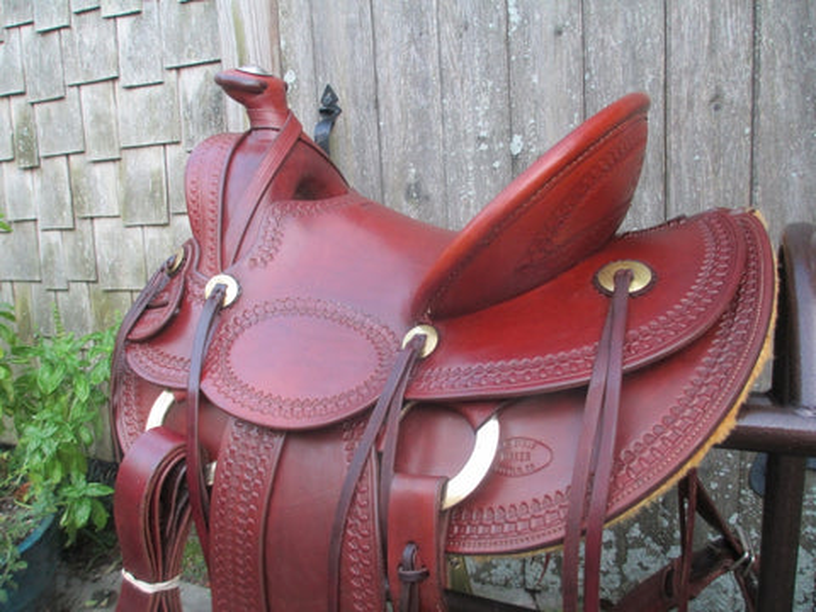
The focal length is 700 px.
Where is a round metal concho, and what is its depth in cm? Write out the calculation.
Position in the image: (631, 266)
Edge pixels: (595, 276), (653, 276)
Apparent size = 653 - 595 = 58 px
Real size ~ 4.7 cm
Distance from the camera = focal length * real size / apparent size = 700 * 4.7 / 58 = 56.7 cm
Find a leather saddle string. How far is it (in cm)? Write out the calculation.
Position in the image: (194, 417)
Edge pixels: (204, 556), (218, 284)
Apparent size = sqrt((218 - 204)**2 + (556 - 284)**2) = 272 px
Real size ~ 24.9 cm
Distance from the camera = focal length * real size / apparent size = 700 * 24.9 / 272 = 64.1 cm
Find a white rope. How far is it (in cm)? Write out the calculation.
Position in the image: (152, 585)
Edge pixels: (123, 577), (177, 587)
Apparent size = sqrt((177 - 123)**2 + (587 - 577)**2) = 55 px
Real size ~ 5.1 cm
Distance from the camera = focal length * real size / apparent size = 700 * 5.1 / 55 = 64.9 cm
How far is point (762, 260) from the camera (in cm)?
55.3
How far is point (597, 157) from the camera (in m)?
0.541
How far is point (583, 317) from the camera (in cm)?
56.1
